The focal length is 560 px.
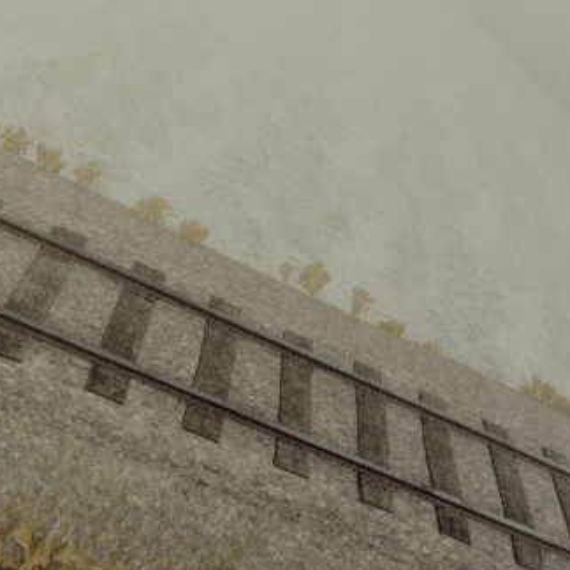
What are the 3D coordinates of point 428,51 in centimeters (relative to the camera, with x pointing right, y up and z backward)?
(788, 1312, -3112)

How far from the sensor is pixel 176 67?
16.0 meters

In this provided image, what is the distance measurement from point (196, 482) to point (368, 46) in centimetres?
2411

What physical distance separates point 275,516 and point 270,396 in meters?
1.70

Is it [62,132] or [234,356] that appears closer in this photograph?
[234,356]

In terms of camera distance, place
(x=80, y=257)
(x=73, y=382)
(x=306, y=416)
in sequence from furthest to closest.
(x=306, y=416), (x=80, y=257), (x=73, y=382)

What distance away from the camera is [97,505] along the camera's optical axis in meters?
6.78

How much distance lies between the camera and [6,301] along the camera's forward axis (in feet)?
24.5

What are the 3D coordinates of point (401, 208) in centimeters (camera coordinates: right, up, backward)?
(344, 240, -1728)

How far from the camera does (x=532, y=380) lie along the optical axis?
14745mm

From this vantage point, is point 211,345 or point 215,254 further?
point 215,254

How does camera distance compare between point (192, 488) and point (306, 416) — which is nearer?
point (192, 488)

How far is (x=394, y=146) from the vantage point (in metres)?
20.0

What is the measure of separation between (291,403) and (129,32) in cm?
1268

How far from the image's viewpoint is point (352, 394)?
32.6 feet

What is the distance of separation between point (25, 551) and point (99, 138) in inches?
343

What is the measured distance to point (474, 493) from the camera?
10.0 m

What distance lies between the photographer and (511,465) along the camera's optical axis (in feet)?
35.6

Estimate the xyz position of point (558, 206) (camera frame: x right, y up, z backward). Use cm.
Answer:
(1113, 339, -2428)

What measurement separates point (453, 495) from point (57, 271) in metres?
7.10

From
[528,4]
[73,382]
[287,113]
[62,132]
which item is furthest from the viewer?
[528,4]

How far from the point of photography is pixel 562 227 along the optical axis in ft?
75.0
